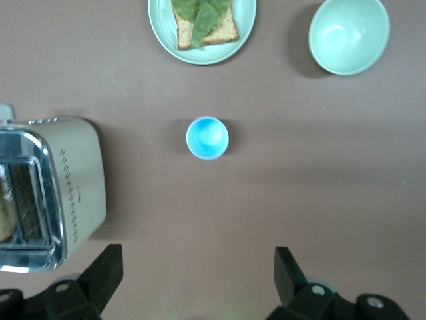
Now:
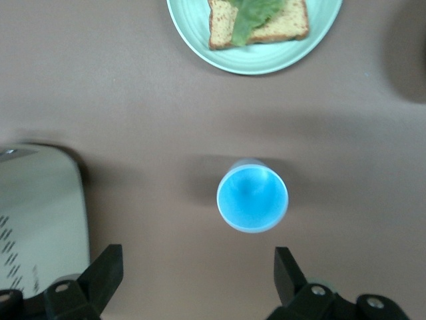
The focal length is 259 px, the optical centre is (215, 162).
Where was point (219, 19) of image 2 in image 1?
[183, 31]
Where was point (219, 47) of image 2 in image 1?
[184, 48]
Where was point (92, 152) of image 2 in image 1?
[105, 121]
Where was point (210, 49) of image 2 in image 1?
[179, 49]
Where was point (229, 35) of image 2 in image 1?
[190, 41]
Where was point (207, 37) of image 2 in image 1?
[176, 42]
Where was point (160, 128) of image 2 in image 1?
[150, 102]
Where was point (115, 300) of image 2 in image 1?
[124, 228]
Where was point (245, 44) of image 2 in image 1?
[199, 46]
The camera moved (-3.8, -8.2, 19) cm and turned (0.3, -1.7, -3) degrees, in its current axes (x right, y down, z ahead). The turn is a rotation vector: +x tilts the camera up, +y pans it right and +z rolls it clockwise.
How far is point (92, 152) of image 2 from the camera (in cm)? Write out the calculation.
Match in image 1: (105, 121)
Lens distortion: small
Corrected for the turn = (105, 121) rotated by (-0.3, 1.7, 3) degrees = (116, 117)
Disparity in y = 117 − 152 = -35 px
Pixels from centre = 117 − 162 = -45 px
Depth = (focal length × move down − pixels from centre × move ahead) ÷ disparity = (259 × (-8.2) − (-45) × 19) ÷ (-35) = (-2123.8 − (-855)) ÷ (-35) = -1268.8 ÷ (-35) = 36.3 cm
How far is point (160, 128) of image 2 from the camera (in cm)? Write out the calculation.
Match in image 1: (150, 102)
Lens distortion: small
Corrected for the turn = (150, 102) rotated by (-0.3, 1.7, 3) degrees = (161, 101)
Disparity in y = 101 − 128 = -27 px
Pixels from centre = 101 − 162 = -61 px
Depth = (focal length × move down − pixels from centre × move ahead) ÷ disparity = (259 × (-8.2) − (-61) × 19) ÷ (-27) = (-2123.8 − (-1159)) ÷ (-27) = -964.8 ÷ (-27) = 35.7 cm
